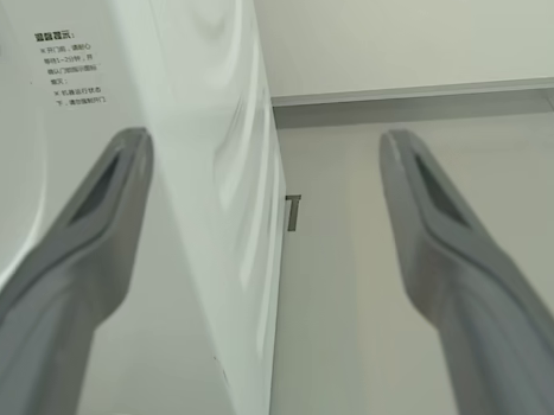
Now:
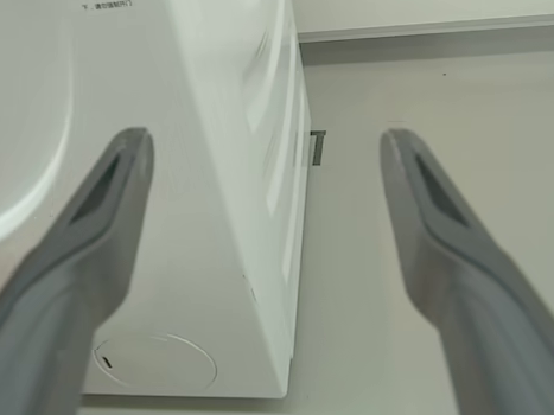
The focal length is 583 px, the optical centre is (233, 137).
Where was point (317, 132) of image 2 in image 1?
[292, 196]
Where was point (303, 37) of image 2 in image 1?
[277, 101]
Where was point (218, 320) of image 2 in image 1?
[192, 401]
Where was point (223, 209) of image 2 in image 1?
[195, 292]
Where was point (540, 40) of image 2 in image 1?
[507, 103]
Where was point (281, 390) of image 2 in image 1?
out of view
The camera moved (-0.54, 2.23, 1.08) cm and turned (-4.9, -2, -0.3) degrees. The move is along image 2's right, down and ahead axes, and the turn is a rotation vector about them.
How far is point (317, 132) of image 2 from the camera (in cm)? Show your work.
Same point in image 1: (292, 196)
Lens distortion: small
With the camera's turn undone = (292, 196) rotated by (4.9, 2, 0.3) degrees = (312, 146)
Shift in y = 146 - 132 = 14 px
Pixels from centre = 146 - 137 = 9 px
Depth = (focal length * move down - pixels from centre * move ahead) / shift = (583 * 2.23 - 9 * 1.08) / 14 = (1300.09 - 9.72) / 14 = 1290.37 / 14 = 92.2 cm
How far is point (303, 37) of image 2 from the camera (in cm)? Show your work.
Same point in image 1: (277, 101)
Lens distortion: small
With the camera's turn undone = (277, 101) rotated by (4.9, 2, 0.3) degrees = (298, 51)
Shift in y = 51 - 37 = 14 px
Pixels from centre = 51 - 137 = -86 px
Depth = (focal length * move down - pixels from centre * move ahead) / shift = (583 * 2.23 - (-86) * 1.08) / 14 = (1300.09 - (-92.88)) / 14 = 1392.97 / 14 = 99.5 cm
